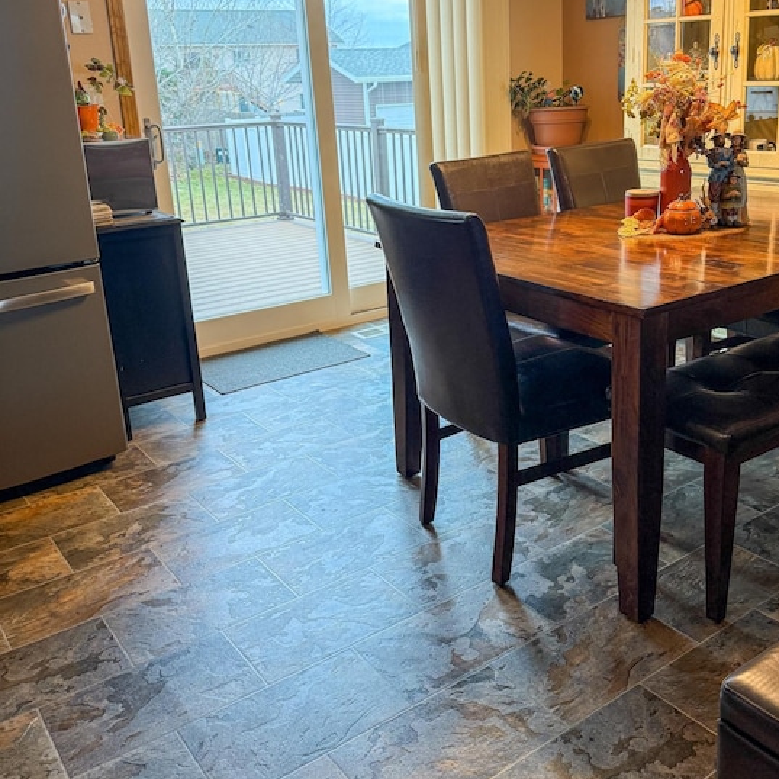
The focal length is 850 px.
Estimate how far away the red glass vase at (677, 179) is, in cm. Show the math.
Edge pixels: (681, 152), (661, 214)
Physical size ≈ 19.2 cm
Apparent size = √((681 - 661)² + (214 - 152)²) = 65 px
Distance = focal length × physical size / apparent size = 850 × 19.2 / 65 = 251.1 cm
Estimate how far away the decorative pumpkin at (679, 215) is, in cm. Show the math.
Edge pixels: (657, 220), (703, 220)
Physical size ≈ 13.4 cm
Apparent size = 703 - 657 = 46 px
Distance = focal length × physical size / apparent size = 850 × 13.4 / 46 = 247.6 cm
